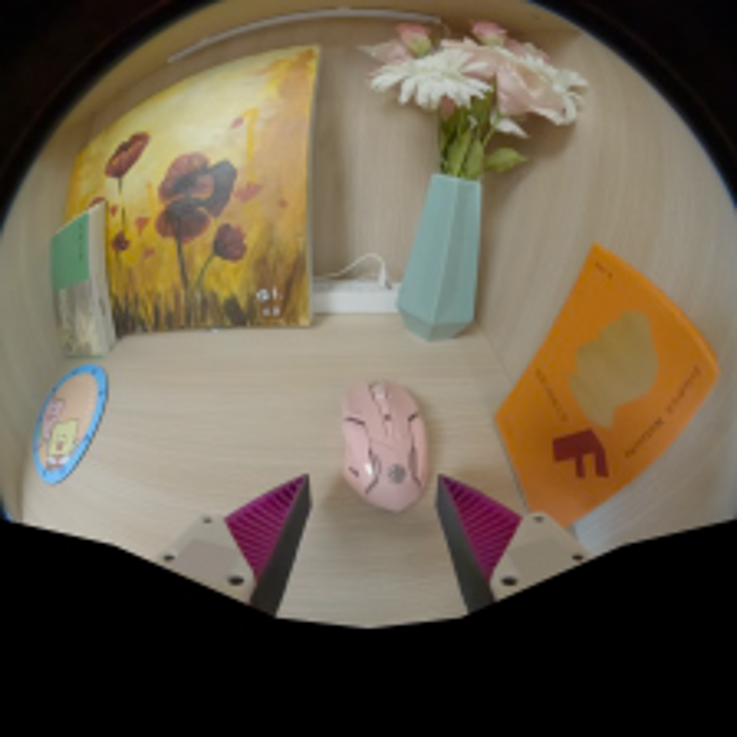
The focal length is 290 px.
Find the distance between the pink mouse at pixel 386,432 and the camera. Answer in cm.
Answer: 20.7 cm
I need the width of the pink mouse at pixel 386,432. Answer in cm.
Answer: 5.9 cm
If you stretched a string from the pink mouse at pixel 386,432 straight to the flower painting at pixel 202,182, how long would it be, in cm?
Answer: 34.0 cm
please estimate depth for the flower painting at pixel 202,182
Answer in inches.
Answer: 9.5 in
